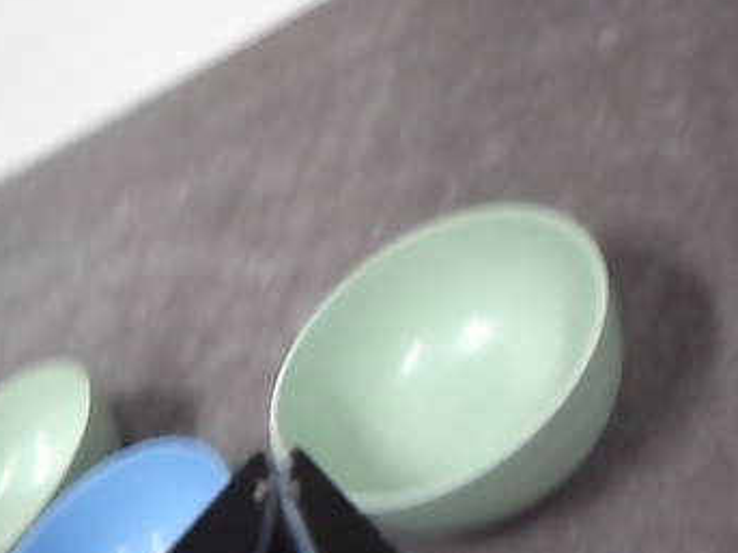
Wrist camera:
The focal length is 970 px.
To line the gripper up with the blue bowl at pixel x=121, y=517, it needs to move 69 millimeters left.
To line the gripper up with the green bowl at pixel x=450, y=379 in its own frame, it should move 73 millimeters right and 111 millimeters down.
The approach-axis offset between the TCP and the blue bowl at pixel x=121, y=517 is 247 millimeters.
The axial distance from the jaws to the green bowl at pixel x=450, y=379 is 251 millimeters.
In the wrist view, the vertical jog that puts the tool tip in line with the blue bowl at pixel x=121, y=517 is 176 millimeters down.
